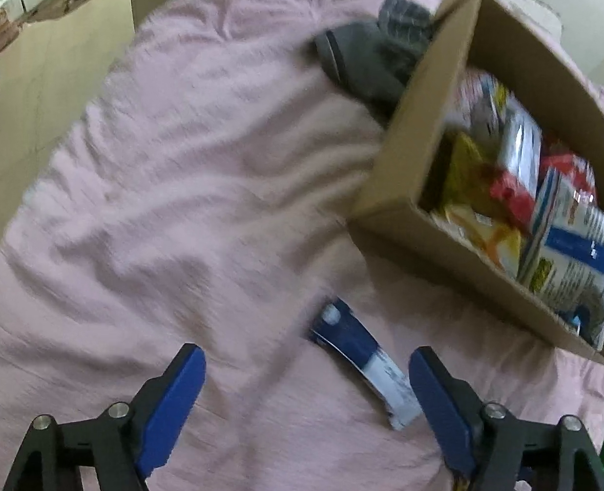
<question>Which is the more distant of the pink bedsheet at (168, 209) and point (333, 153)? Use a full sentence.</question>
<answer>Of the two, the pink bedsheet at (168, 209) and point (333, 153), the farther is point (333, 153).</answer>
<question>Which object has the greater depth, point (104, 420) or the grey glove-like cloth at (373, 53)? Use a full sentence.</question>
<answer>Looking at point (104, 420) and the grey glove-like cloth at (373, 53), the one further back is the grey glove-like cloth at (373, 53).</answer>
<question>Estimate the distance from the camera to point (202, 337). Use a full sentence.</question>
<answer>The image puts point (202, 337) at a depth of 0.144 m.</answer>
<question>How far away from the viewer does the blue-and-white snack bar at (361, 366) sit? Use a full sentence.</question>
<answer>The depth of the blue-and-white snack bar at (361, 366) is 0.150 m.</answer>
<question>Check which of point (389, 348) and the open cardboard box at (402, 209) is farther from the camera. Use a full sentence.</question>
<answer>Between point (389, 348) and the open cardboard box at (402, 209), the greater distance from the camera belongs to point (389, 348).</answer>
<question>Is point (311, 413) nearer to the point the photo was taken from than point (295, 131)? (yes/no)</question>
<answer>yes</answer>
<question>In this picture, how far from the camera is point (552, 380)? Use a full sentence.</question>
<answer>The depth of point (552, 380) is 0.198 m.</answer>
